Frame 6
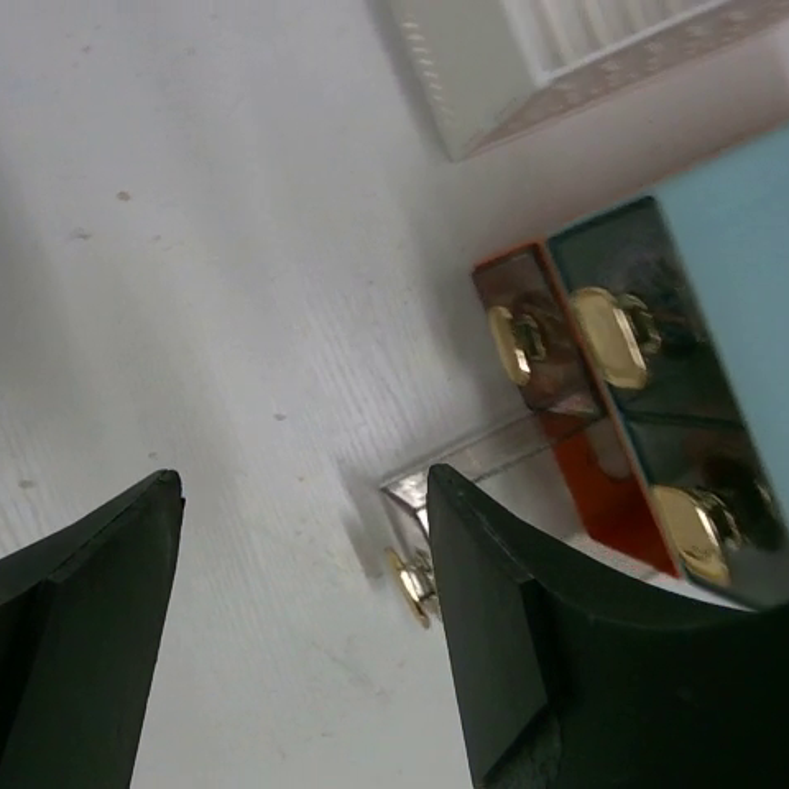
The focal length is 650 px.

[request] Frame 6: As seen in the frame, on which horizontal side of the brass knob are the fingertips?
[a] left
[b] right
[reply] [a]
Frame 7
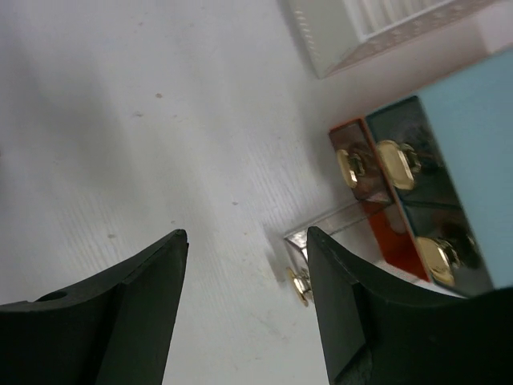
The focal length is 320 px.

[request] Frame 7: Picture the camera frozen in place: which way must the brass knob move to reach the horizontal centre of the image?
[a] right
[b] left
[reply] [b]
